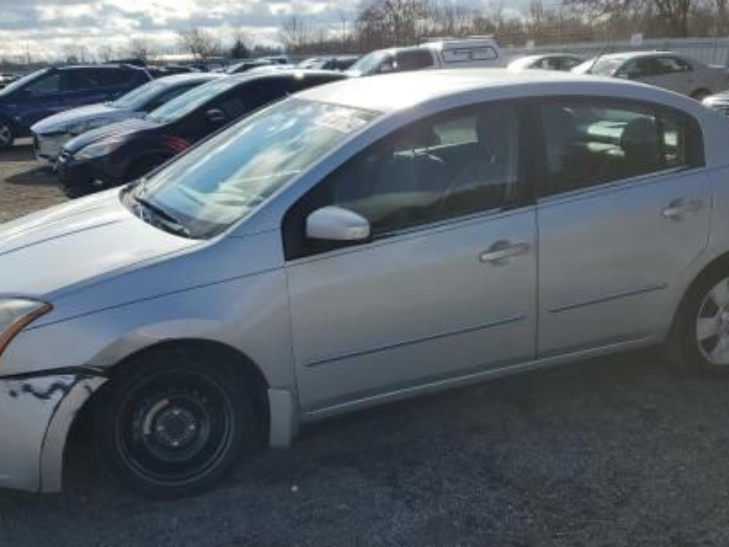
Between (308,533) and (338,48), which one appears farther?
(338,48)

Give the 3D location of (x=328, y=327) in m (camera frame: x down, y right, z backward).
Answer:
(0.23, -0.15, -3.65)

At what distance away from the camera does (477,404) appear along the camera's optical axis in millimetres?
4526

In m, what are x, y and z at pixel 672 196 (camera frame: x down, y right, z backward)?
(-0.38, 1.52, -4.37)

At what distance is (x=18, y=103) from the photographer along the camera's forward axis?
18837mm

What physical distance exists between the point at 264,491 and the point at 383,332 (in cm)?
85

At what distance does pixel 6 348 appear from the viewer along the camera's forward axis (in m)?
3.25

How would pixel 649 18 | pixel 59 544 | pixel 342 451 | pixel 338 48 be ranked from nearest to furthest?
pixel 59 544
pixel 342 451
pixel 649 18
pixel 338 48

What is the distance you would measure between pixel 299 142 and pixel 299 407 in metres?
1.26

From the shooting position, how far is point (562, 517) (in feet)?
11.4

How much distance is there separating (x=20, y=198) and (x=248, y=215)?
936cm

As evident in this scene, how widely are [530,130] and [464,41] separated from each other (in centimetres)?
1236

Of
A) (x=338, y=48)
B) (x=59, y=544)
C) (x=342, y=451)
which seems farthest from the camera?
(x=338, y=48)

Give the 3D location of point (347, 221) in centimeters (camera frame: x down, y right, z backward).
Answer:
(-21, -7, -353)

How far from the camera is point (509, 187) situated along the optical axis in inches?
159

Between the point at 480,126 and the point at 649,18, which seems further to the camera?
the point at 649,18

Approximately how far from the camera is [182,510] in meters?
3.55

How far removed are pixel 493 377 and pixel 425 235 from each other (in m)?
0.82

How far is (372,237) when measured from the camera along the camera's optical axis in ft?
12.2

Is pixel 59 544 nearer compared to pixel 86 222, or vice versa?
pixel 59 544

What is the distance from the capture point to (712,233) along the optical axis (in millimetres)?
4443

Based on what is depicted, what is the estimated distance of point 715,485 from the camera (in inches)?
146

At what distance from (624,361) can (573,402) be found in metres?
0.70
